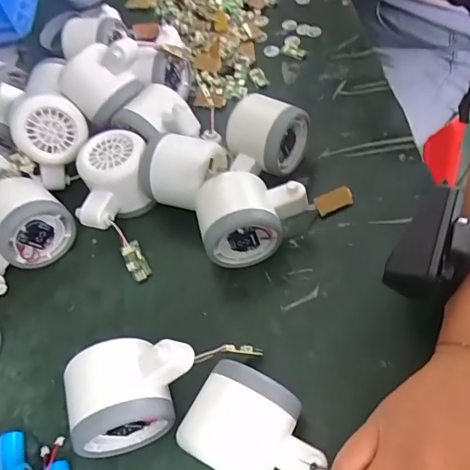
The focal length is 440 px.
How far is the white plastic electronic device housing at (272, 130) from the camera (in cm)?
38.5
